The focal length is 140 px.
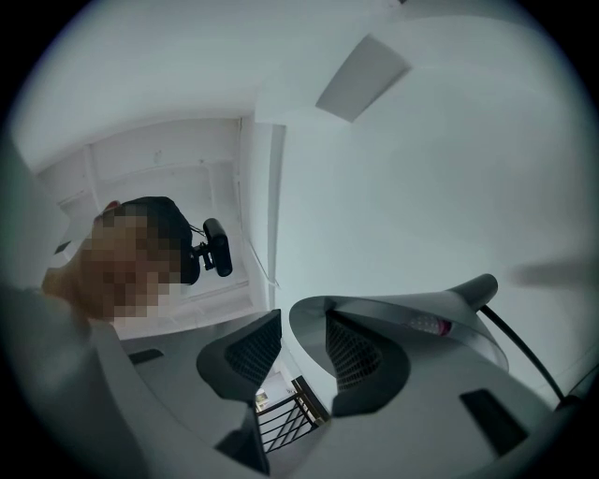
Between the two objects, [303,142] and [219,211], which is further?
[219,211]

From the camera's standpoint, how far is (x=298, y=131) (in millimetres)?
534

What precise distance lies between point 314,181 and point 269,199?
388mm

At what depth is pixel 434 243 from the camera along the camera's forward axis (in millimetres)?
237

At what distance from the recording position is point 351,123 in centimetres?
32.7

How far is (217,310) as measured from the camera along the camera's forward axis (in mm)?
2841

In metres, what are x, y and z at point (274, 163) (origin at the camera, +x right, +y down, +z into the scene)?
(-0.167, -0.431, 0.710)

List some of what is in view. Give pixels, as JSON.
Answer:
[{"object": "shade", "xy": [401, 314]}]

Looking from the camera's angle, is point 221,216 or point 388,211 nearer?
point 388,211

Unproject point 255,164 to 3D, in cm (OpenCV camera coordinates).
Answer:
(-36.3, -56.3, 91.9)

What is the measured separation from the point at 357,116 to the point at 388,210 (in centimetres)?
27.5

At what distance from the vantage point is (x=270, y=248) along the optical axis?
104.1 cm

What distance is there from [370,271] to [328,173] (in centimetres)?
35.1

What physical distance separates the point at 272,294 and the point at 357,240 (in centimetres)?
121.4

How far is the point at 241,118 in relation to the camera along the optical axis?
3.340 feet

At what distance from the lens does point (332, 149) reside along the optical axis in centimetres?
41.2

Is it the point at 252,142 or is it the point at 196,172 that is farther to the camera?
the point at 196,172

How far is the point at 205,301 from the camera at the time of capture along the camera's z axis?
2482mm
